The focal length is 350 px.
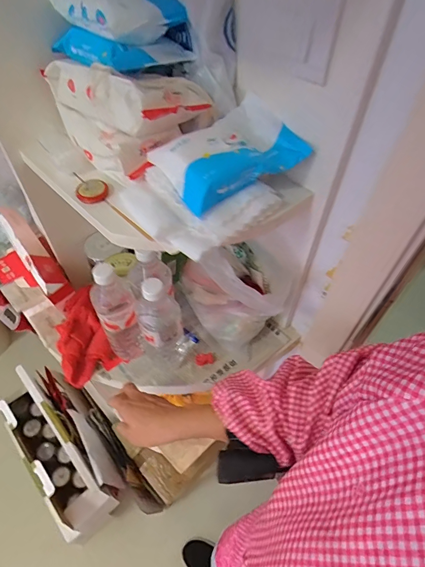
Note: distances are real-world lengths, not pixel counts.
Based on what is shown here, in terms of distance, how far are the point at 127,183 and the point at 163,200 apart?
0.069 meters

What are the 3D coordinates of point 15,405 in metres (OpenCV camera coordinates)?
(-0.627, 0.388, 1.114)

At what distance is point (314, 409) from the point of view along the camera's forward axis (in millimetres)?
384

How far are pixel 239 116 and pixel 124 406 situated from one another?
0.411 m

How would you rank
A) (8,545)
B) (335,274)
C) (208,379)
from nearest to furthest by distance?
1. (335,274)
2. (208,379)
3. (8,545)

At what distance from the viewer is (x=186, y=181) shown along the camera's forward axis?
0.388 metres

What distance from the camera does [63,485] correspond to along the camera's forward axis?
3.338ft

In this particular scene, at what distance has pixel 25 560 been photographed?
135.8cm

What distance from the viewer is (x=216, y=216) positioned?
0.391 m

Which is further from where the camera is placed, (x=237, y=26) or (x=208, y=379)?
(x=208, y=379)

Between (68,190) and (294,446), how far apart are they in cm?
42.7

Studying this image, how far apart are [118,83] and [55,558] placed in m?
1.779

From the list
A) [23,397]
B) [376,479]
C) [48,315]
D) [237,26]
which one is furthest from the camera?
[23,397]

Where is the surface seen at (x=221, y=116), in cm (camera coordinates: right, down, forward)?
(1.1, -20.8, 43.7)

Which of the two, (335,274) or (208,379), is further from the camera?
(208,379)

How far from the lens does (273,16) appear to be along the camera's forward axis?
13.89 inches

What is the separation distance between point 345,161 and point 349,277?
7.34 inches

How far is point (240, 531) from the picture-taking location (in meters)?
0.640

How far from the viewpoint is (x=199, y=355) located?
659 mm

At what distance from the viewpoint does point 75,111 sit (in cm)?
45.4

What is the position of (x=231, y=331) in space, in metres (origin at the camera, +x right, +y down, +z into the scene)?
(0.035, 0.089, 0.641)

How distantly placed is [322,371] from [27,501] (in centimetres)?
163.4

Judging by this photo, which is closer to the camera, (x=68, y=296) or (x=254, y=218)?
(x=254, y=218)
